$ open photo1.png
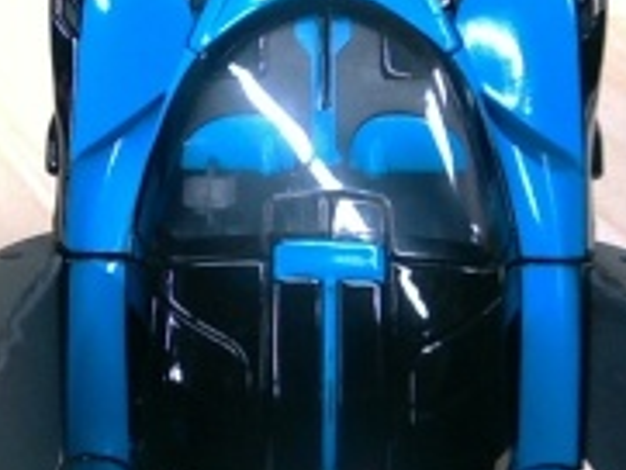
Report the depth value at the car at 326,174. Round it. 3 in or so.
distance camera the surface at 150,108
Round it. About 3 in from the camera.
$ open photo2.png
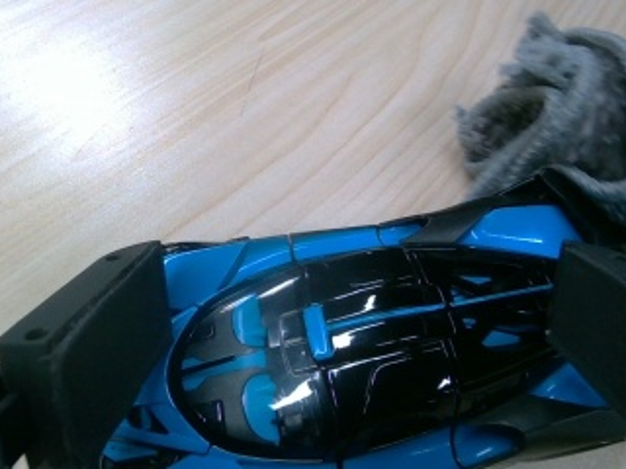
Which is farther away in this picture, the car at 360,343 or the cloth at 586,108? That's the cloth.
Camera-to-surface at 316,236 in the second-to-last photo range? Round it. 3 in or so.
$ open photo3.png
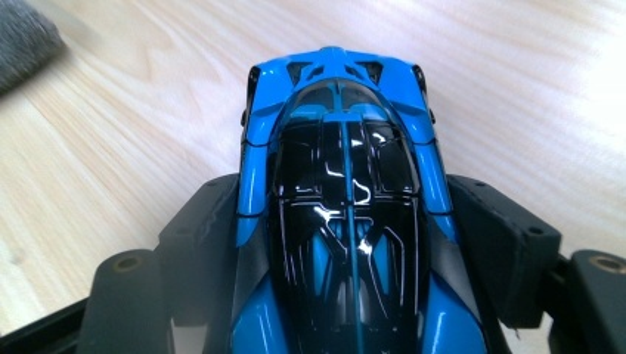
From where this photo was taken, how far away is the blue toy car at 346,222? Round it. Looks like 3 in.
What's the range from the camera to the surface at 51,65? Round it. Approximately 7 in.
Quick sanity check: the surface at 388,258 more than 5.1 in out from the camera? No
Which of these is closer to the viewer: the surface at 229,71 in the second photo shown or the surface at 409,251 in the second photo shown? It's the surface at 409,251 in the second photo shown.
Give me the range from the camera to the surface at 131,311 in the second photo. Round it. About 3 in from the camera.
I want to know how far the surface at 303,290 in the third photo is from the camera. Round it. That's 3 in.
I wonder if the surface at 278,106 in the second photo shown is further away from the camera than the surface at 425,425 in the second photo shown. Yes
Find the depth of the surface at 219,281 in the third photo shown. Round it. Roughly 3 in.
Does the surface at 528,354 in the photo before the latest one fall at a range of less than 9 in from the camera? Yes
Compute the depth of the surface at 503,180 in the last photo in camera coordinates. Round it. Estimated at 5 in.
